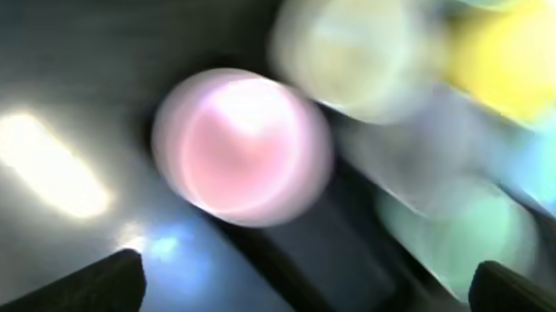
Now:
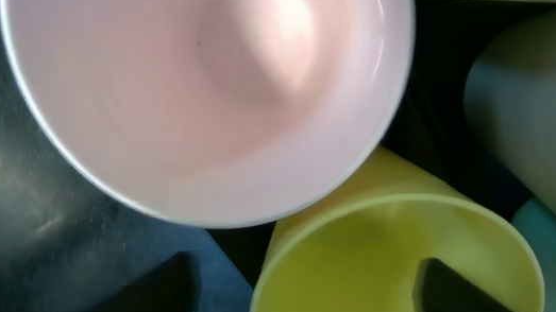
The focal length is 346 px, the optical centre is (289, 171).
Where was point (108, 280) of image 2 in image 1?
on the gripper
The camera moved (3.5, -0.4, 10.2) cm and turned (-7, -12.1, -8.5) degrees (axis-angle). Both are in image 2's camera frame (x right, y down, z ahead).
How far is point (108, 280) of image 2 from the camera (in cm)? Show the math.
In image 1: it moves with the camera, so can't triangulate
Estimated depth ≈ 8.8 cm
